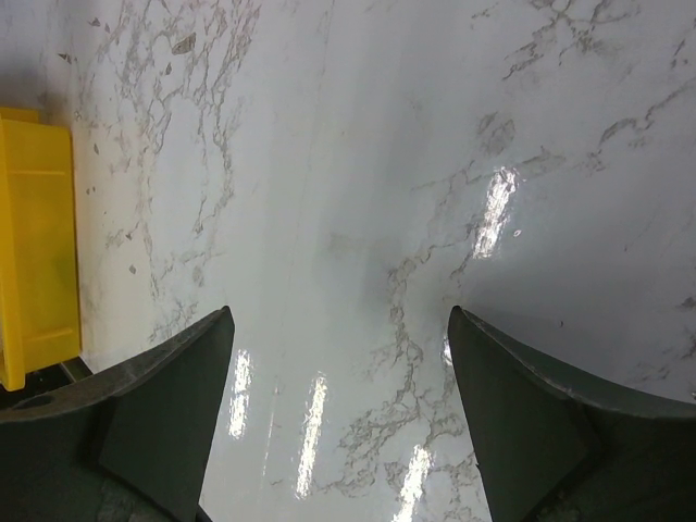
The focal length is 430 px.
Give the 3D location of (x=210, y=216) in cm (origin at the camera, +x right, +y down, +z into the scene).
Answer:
(-7.8, -2.6, 24.5)

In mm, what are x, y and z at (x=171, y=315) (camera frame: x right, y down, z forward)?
(-120, 37, 290)

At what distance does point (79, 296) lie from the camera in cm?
40.4

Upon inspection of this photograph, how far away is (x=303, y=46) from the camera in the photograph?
0.183 m

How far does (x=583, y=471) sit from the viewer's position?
67mm

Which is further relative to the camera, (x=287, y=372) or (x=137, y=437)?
(x=287, y=372)

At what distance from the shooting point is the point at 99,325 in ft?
1.248

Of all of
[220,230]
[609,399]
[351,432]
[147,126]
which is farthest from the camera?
[147,126]

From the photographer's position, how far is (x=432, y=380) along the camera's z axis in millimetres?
162

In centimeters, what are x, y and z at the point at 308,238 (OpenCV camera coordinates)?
(-1.7, -1.1, 19.6)

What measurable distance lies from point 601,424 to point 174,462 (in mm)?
89

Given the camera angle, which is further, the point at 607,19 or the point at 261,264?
the point at 261,264

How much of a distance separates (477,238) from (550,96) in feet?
0.157

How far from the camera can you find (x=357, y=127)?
170 mm

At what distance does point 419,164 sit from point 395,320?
6.1cm

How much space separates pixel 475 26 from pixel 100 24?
0.968 ft

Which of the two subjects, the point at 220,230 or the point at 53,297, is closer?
the point at 220,230

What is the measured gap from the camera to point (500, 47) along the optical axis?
0.131 m

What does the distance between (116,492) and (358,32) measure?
0.540 feet

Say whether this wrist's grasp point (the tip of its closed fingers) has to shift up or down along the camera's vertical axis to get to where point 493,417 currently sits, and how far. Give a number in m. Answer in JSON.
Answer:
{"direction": "down", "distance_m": 0.019}

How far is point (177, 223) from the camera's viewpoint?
269mm

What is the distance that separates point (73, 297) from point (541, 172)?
1.380 feet

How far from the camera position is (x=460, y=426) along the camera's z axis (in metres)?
0.157

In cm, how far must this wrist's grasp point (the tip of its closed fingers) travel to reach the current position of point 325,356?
5.5

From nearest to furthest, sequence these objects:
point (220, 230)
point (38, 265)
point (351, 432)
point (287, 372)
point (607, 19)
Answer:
1. point (607, 19)
2. point (351, 432)
3. point (287, 372)
4. point (220, 230)
5. point (38, 265)

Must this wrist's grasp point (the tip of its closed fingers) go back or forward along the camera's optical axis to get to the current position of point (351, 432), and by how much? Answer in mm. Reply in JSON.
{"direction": "forward", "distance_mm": 44}

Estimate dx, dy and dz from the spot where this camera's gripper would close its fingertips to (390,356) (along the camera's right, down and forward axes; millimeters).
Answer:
(20, 18, 25)
